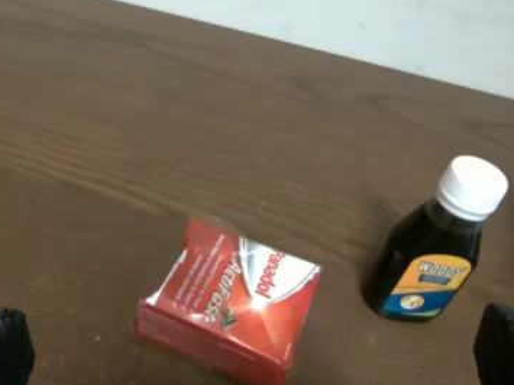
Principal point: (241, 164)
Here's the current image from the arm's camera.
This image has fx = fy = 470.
- What translation vector, in cm, points from the camera to the small dark bottle? Axes: x right, y up, z backward.
= (10.4, -5.6, -26.2)
